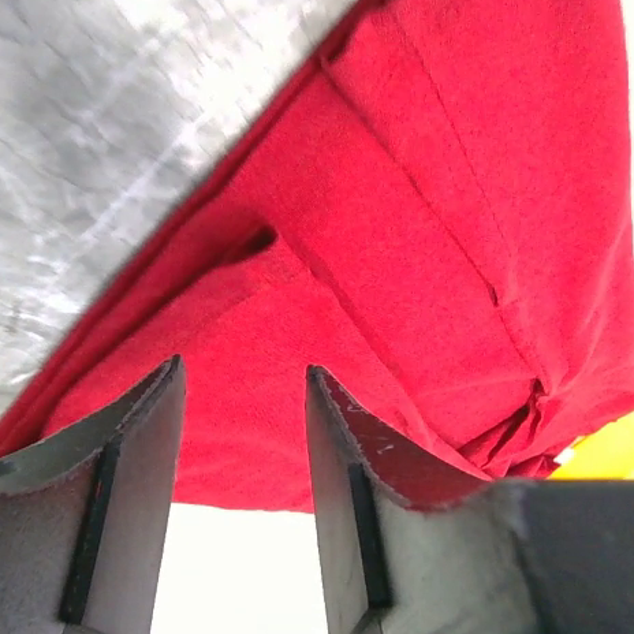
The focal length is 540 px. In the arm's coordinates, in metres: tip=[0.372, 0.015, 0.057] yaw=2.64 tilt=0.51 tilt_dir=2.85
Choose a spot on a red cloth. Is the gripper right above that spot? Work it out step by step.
Red cloth: at (414, 231)
Going straight down, the gripper lands at: (191, 290)
Error right in the picture ≈ 0.096 m
Error up in the picture ≈ -0.011 m, ignoring height (the point only appears above the landing spot because of the viewpoint)
Picture right, in the arm's axes = (cos(yaw), sin(yaw)) = (cos(2.64), sin(2.64)) = (-0.877, 0.481)
Picture up, in the arm's axes = (-sin(yaw), cos(yaw)) = (-0.481, -0.877)
Move = error right * picture right + error up * picture up = 0.096 * (-0.877, 0.481) + (-0.011) * (-0.481, -0.877) = (-0.079, 0.056) m
Goal = tip + move = (0.372, 0.015) + (-0.079, 0.056) = (0.293, 0.071) m
Distance to move = sqrt((-0.079)^2 + 0.056^2) = 0.097 m
Lined up (within 0.02 m)? 0.097 >= 0.02, so no
